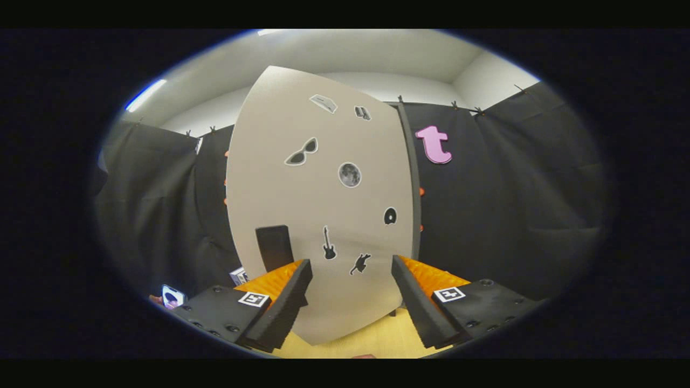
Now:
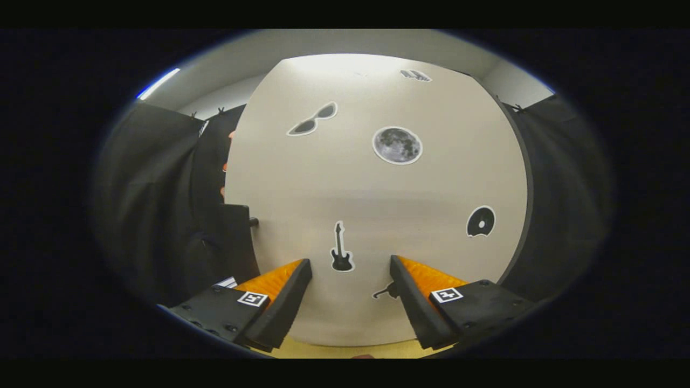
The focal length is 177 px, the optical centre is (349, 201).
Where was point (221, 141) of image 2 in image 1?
[217, 158]
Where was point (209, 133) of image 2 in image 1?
[205, 150]
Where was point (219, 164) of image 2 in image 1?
[219, 179]
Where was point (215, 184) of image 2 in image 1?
[218, 196]
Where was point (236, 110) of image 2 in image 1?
[226, 129]
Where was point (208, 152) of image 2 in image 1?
[205, 169]
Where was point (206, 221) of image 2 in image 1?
[209, 230]
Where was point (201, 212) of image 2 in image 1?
[204, 222]
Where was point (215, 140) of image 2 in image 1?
[212, 157]
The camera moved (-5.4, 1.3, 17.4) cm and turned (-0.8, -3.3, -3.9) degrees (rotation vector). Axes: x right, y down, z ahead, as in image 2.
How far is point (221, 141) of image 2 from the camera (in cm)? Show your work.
Match in image 1: (217, 158)
Lens distortion: too large to triangulate
Depth by eye ≈ 85.4 cm
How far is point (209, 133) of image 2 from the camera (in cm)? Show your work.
Match in image 1: (205, 150)
Lens distortion: too large to triangulate
Depth by eye ≈ 87.7 cm
